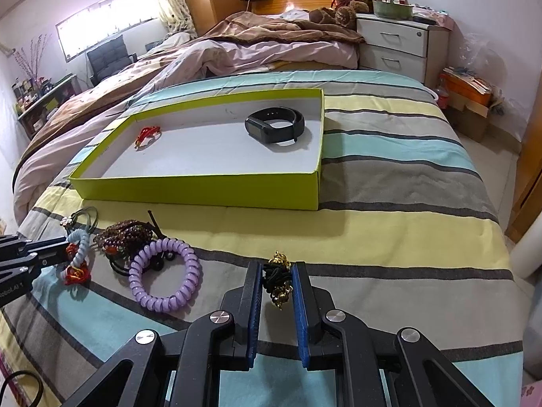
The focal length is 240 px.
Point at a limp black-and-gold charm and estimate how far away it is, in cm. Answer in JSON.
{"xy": [278, 279], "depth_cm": 12.0}
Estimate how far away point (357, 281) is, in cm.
13.1
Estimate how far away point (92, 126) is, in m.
0.578
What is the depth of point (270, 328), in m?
0.121
